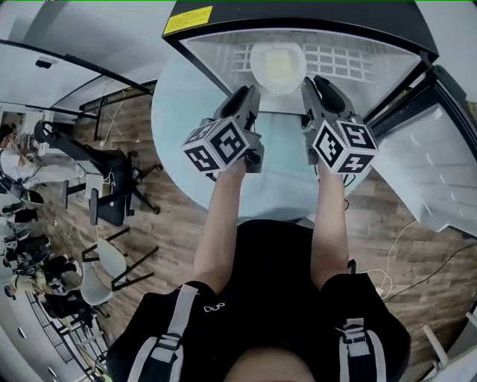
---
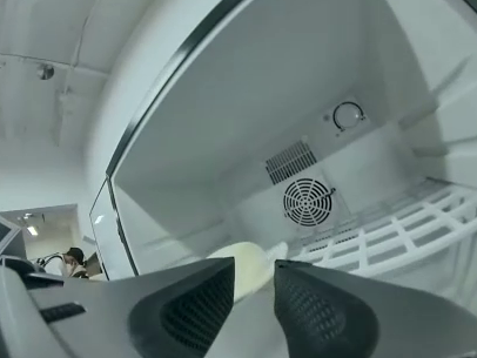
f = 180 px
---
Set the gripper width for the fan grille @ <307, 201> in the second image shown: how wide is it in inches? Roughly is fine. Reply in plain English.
3 inches or so.
